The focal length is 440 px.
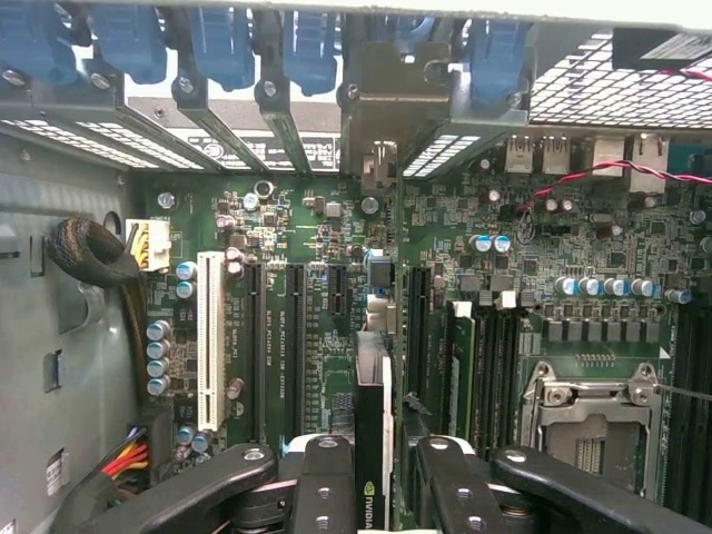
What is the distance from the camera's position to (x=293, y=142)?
14.9cm

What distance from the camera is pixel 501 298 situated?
20.8cm

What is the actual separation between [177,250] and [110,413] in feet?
0.266

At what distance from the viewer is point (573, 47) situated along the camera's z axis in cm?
11.0

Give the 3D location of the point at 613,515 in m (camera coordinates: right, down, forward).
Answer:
(0.047, 0.044, 0.078)

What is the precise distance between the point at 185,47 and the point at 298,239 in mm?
124

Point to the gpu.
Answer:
[372, 384]

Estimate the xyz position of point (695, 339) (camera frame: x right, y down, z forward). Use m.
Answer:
(0.180, 0.036, 0.229)

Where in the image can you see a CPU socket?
(591,427)

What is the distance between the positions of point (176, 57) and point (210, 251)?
0.115m

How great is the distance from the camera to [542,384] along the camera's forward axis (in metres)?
0.224

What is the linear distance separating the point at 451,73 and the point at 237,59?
0.051 meters

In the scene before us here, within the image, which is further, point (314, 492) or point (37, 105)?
point (37, 105)

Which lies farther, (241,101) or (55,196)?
(55,196)

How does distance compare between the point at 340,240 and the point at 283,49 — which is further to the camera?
the point at 340,240

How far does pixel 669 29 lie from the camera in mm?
71

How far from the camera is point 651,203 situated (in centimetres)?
21.5

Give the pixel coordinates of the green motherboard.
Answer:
[335, 239]

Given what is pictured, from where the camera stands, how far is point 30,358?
14.8 centimetres

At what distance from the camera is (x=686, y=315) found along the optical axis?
22.8cm
